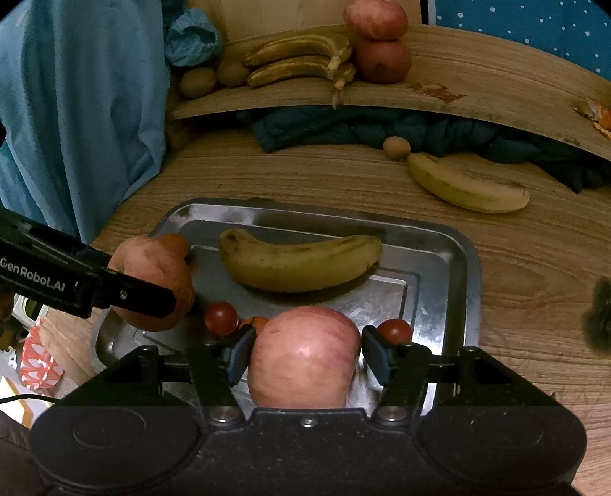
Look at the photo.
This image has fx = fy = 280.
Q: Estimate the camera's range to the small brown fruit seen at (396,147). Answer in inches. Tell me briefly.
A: Somewhere near 10.6 inches.
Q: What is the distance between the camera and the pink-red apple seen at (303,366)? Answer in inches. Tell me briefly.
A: Depth: 4.1 inches.
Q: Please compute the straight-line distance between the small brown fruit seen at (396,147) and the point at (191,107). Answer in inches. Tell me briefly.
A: Around 11.1 inches, point to point.
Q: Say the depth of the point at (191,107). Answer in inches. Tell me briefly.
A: About 13.1 inches.
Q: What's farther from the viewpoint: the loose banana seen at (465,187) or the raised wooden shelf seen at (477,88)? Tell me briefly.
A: Looks like the raised wooden shelf.
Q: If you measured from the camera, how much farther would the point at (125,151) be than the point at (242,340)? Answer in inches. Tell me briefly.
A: Roughly 8.3 inches farther from the camera.
